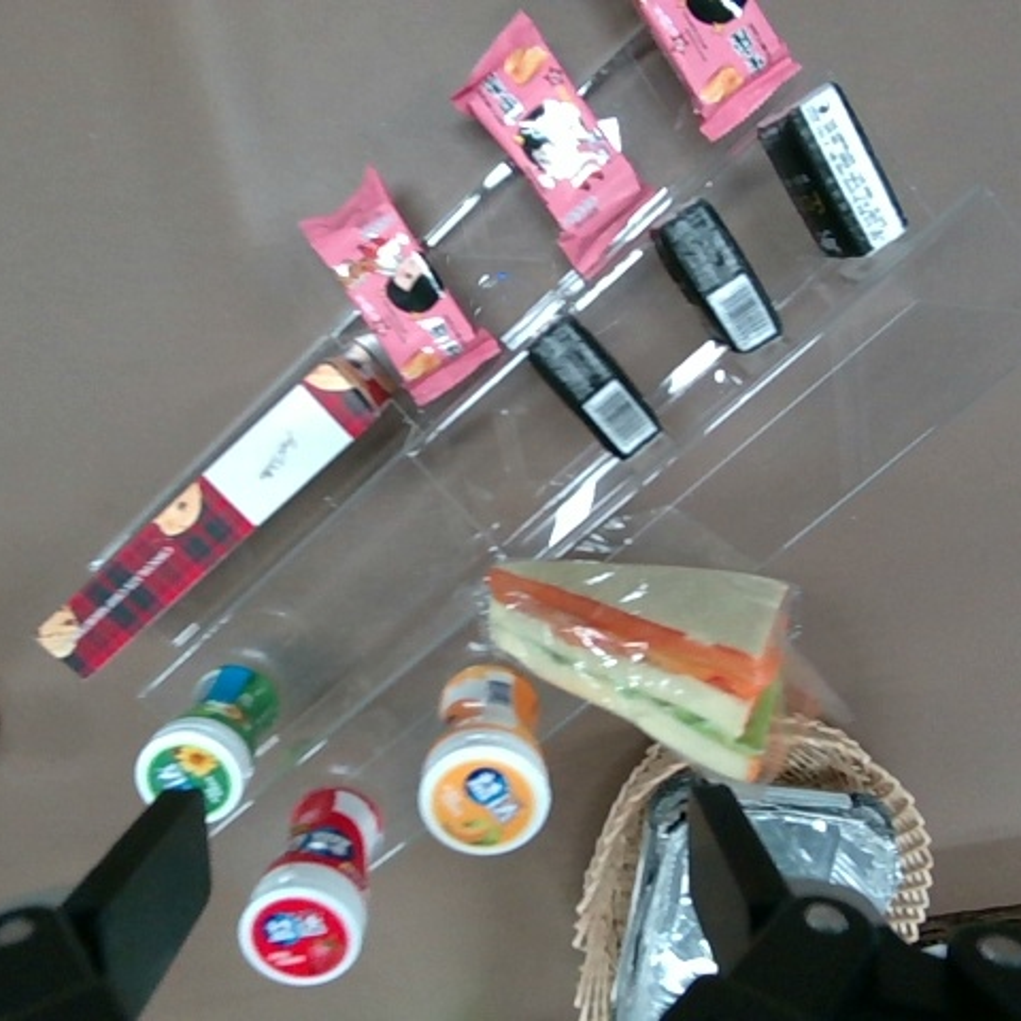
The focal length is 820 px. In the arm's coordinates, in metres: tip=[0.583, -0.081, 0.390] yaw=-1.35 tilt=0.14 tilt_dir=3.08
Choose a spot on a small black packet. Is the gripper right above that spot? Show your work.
Small black packet: pixel (571, 360)
Going straight down, the gripper lands at: (517, 437)
Offset right in the picture ≈ 0.030 m
Offset up in the picture ≈ 0.061 m
Picture right, in the arm's axes = (cos(yaw), sin(yaw)) = (cos(-1.35), sin(-1.35)) = (0.219, -0.976)
Picture up, in the arm's axes = (-sin(yaw), cos(yaw)) = (0.976, 0.219)
Move = offset right × picture right + offset up × picture up = 0.030 × (0.219, -0.976) + 0.061 × (0.976, 0.219) = (0.066, -0.016) m
Goal = tip + move = (0.583, -0.081) + (0.066, -0.016) = (0.649, -0.097) m
Distance to move = √(0.066² + (-0.016)²) = 0.068 m
Lined up (within 0.02 m)? 0.068 ≥ 0.02, so no
